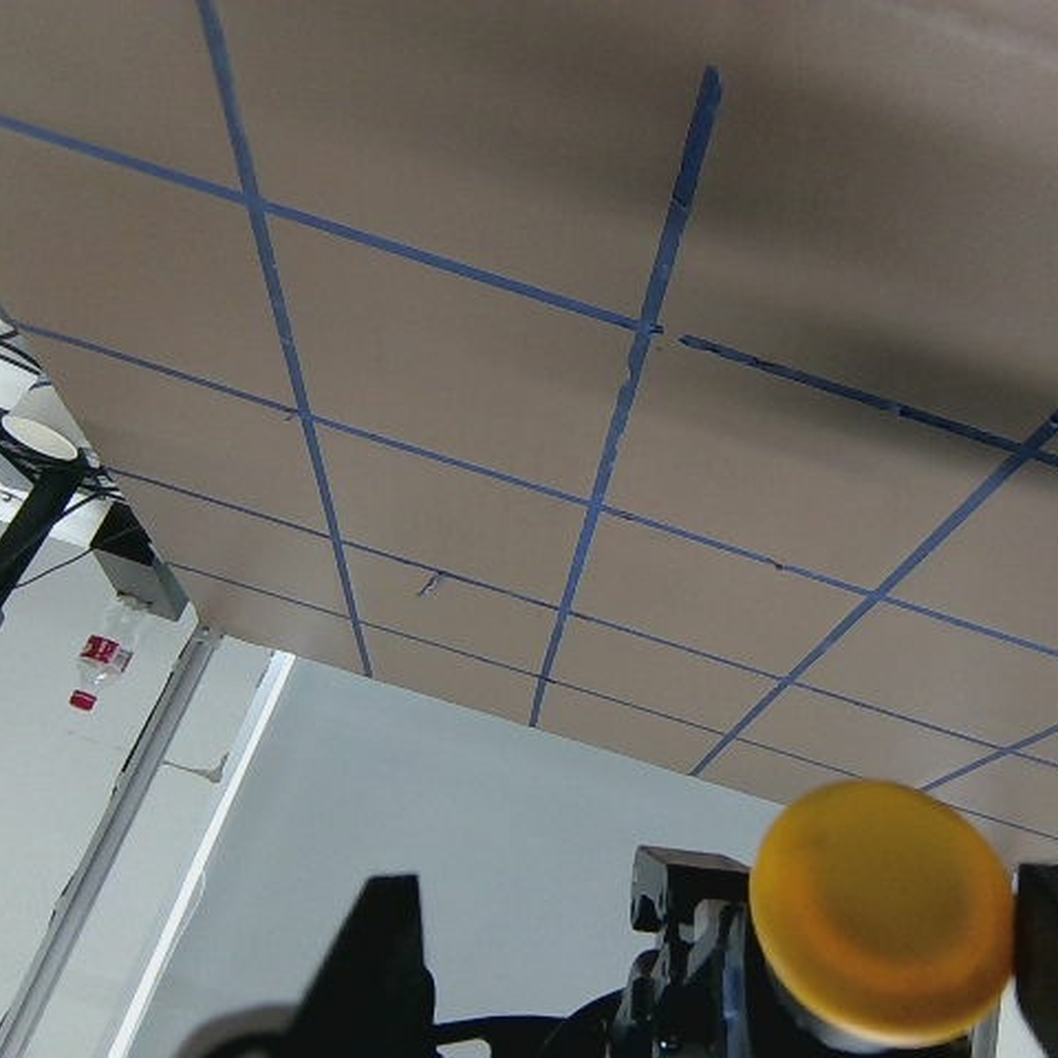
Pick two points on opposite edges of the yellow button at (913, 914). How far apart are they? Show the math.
Physical size ≈ 3.5 cm
Edge pixels: (751, 908), (1011, 918)
Size in pixels = √((1011 - 751)² + (918 - 908)²) = 260 px
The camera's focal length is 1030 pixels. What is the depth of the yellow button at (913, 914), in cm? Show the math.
Distance = focal length × physical size / size in pixels = 1030 × 3.5 / 260 = 13.9 cm
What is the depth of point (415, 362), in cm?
70.3
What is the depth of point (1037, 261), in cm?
48.6
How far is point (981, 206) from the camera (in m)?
0.47
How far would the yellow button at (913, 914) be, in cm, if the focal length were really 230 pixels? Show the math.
Distance = focal length × physical size / size in pixels = 230 × 3.5 / 260 = 3.1 cm
